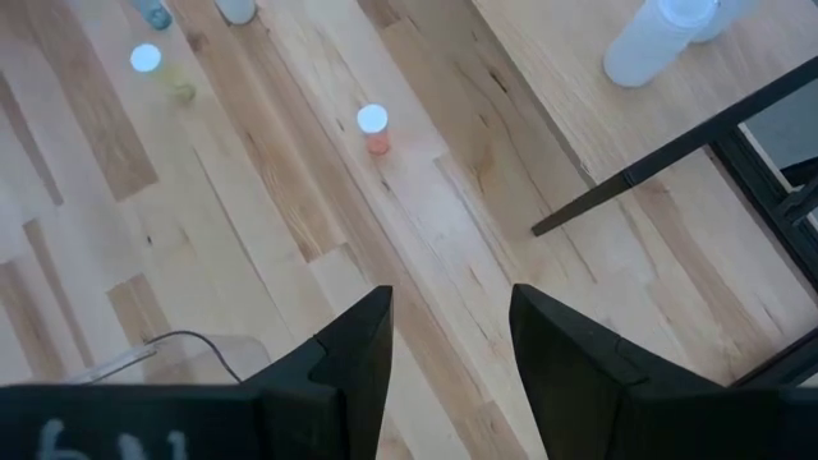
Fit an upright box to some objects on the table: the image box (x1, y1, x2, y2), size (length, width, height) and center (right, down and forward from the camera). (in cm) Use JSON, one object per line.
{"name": "orange bottle with white cap", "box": [357, 103, 391, 156], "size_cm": [2.7, 2.4, 6.2], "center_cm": [-3.0, -8.9, 38.3]}
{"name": "yellow bottle with white cap", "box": [130, 43, 196, 102], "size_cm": [4.6, 2.6, 6.2], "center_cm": [-23.7, -15.2, 39.5]}

